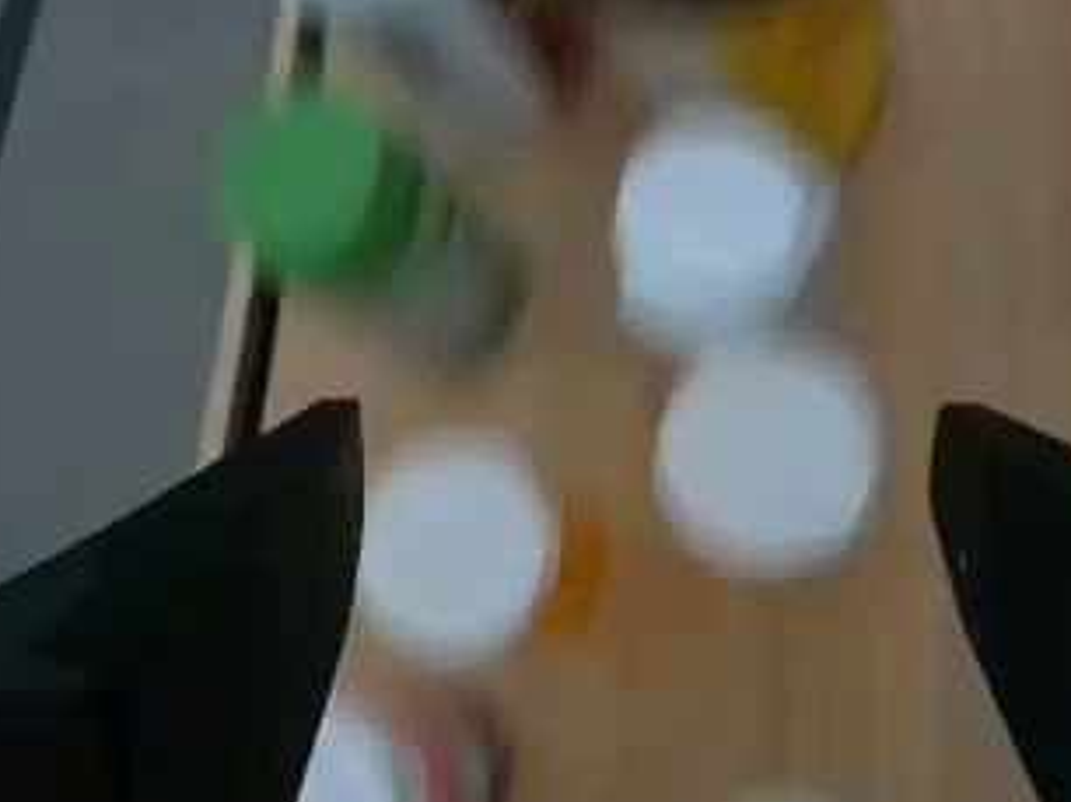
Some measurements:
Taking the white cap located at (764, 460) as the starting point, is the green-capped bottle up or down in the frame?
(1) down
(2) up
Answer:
2
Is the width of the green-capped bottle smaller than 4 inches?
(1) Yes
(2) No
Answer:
1
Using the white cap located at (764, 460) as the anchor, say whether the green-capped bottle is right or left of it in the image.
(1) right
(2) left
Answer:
2
